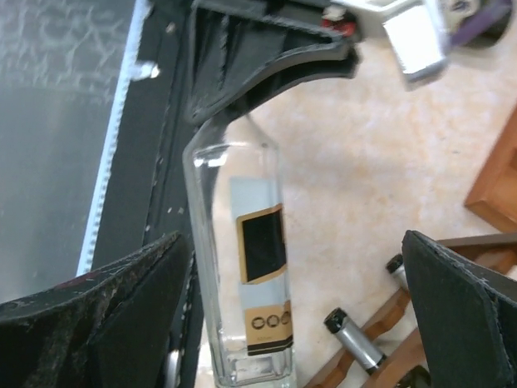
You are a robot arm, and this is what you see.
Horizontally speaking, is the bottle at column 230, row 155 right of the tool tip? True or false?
false
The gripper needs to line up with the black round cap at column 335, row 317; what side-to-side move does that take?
right by 3.8 centimetres
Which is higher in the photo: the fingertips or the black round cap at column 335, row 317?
the fingertips
